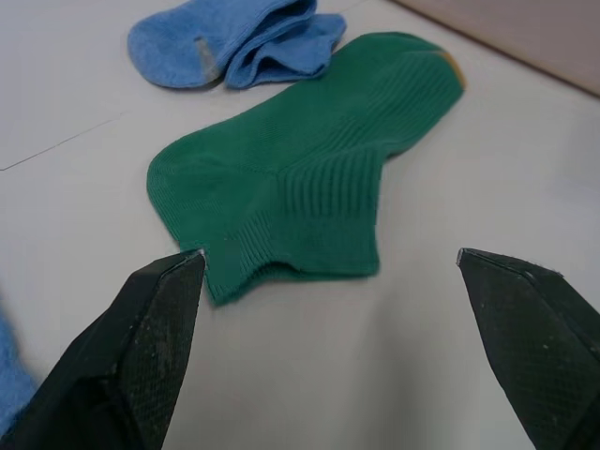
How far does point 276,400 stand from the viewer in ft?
0.355

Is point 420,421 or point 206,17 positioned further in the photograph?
point 206,17

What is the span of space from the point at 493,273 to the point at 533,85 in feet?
0.694

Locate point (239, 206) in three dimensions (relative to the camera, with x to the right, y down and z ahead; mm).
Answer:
(-23, -6, 140)

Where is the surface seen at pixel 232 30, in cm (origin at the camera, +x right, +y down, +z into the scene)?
(-3.7, -10.4, 19.9)

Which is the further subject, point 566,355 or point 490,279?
point 490,279

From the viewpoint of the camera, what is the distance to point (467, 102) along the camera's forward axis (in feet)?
0.707

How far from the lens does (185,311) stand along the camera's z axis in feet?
0.276

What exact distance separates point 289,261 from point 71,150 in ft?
0.352

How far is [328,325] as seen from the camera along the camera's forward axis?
0.126 metres

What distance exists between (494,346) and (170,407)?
0.231 feet

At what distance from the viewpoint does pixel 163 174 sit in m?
0.146

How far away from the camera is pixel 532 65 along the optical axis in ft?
0.821

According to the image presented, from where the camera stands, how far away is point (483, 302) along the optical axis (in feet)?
0.285

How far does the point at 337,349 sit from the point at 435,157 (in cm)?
11.1

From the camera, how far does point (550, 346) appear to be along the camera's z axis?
64mm

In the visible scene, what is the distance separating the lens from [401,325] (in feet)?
0.419

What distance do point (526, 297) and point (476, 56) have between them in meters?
0.231

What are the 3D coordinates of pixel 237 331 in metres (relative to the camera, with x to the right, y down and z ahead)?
(-0.021, 0.035, 0.121)

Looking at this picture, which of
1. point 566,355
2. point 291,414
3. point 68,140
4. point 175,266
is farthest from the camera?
point 68,140

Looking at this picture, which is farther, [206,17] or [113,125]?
[206,17]

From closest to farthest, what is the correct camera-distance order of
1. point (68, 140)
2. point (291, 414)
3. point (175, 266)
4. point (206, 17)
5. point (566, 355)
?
point (566, 355)
point (175, 266)
point (291, 414)
point (68, 140)
point (206, 17)

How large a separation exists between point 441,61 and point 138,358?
0.219 meters
